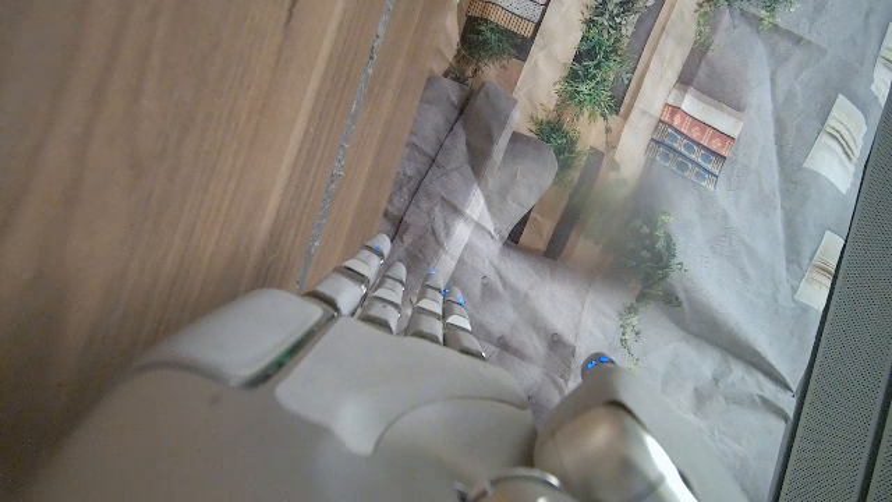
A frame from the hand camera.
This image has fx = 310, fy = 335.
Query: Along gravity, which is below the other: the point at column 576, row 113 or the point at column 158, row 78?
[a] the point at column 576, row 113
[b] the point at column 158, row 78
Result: [b]
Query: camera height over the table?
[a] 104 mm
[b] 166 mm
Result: [a]
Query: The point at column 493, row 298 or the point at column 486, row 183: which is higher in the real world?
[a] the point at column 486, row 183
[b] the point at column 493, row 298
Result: [b]
